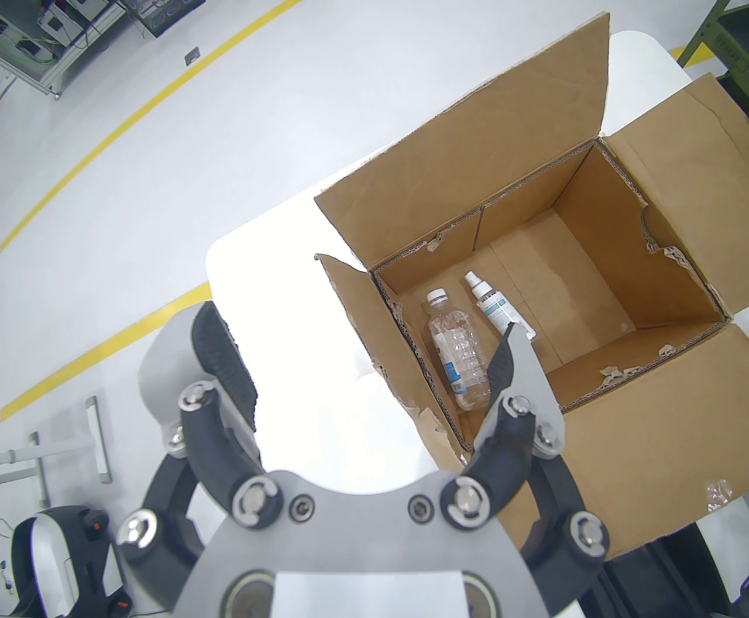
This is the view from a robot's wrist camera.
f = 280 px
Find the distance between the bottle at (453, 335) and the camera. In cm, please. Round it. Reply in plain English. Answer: The estimated depth of the bottle at (453, 335) from the camera is 42 cm.
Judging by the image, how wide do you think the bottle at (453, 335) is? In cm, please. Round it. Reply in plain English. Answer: The estimated width of the bottle at (453, 335) is 6 cm.
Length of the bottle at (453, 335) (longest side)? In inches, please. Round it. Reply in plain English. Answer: The estimated length of the bottle at (453, 335) is 7 in.
